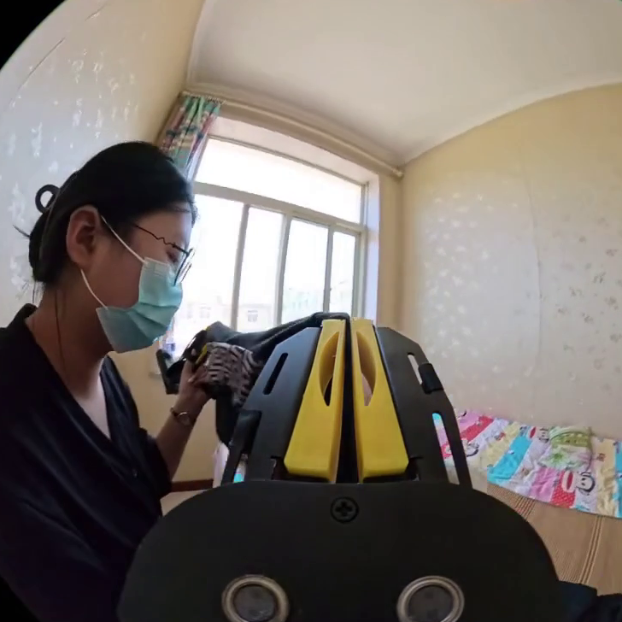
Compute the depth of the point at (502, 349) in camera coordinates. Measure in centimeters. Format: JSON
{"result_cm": 142.0}

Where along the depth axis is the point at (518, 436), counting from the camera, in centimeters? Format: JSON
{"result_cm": 103.0}

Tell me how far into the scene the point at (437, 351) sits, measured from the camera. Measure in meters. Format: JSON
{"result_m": 2.006}

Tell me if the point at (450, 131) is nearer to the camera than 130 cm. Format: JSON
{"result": false}

